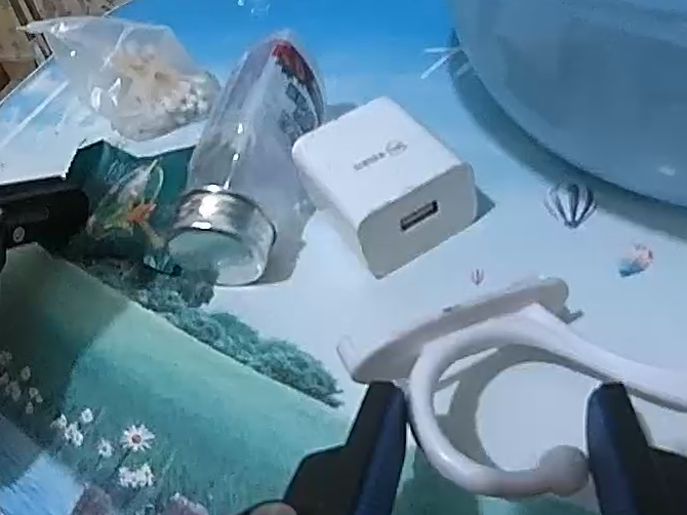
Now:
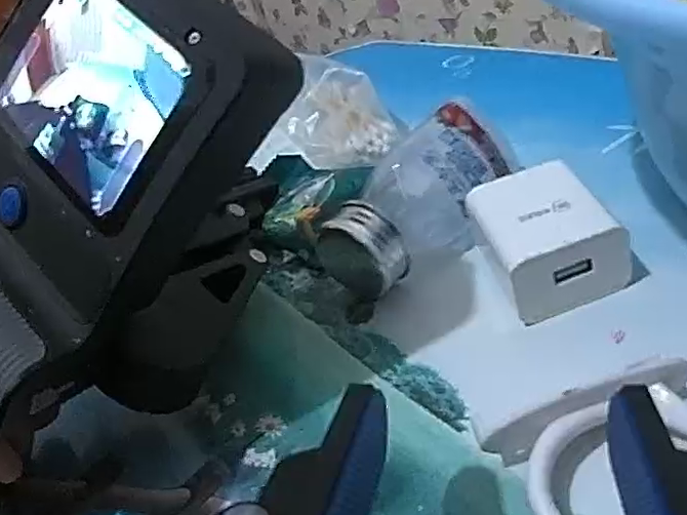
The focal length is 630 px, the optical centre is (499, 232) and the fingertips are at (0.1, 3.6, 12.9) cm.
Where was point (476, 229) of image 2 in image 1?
[309, 183]
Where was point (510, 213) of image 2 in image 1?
[343, 162]
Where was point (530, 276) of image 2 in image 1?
[377, 228]
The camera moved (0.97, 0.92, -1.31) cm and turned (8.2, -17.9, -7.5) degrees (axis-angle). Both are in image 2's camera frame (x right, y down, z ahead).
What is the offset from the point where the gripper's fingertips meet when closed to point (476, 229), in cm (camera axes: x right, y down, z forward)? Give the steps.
Same point in image 1: (309, 183)
Lens distortion: too large to triangulate
Estimated depth ≈ 20.4 cm
Right of the camera = (x − centre x) × depth ÷ focal length = (476 − 499) × 20.4 ÷ 630 = -0.7 cm
Down from the camera = (y − centre y) × depth ÷ focal length = (229 − 232) × 20.4 ÷ 630 = -0.1 cm
Offset = (right, down, depth) − fingertips = (-0.7, -0.1, 20.4) − (0.1, 3.6, 12.9) = (-0.8, -3.7, 7.5) cm
Between the fingers? no
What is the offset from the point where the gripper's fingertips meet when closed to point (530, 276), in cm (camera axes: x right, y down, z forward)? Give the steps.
Same point in image 1: (377, 228)
Lens distortion: small
Without the rotation = (377, 228) rotated by (-8.2, 17.9, 7.5) degrees = (571, 316)
Parallax in x = 571 − 530 = 41 px
Pixels from centre = 571 − 499 = 72 px
Depth = (focal length × move right − pixels from centre × move ahead) ÷ parallax = (630 × 0.97 − 72 × (-1.31)) ÷ 41 = (611.1 − (-94.32)) ÷ 41 = 705.42 ÷ 41 = 17.2 cm
Right of the camera = (x − centre x) × depth ÷ focal length = (530 − 499) × 17.2 ÷ 630 = 0.8 cm
Down from the camera = (y − centre y) × depth ÷ focal length = (276 − 232) × 17.2 ÷ 630 = 1.2 cm
Offset = (right, down, depth) − fingertips = (0.8, 1.2, 17.2) − (0.1, 3.6, 12.9) = (0.7, -2.4, 4.3) cm
Between the fingers? no
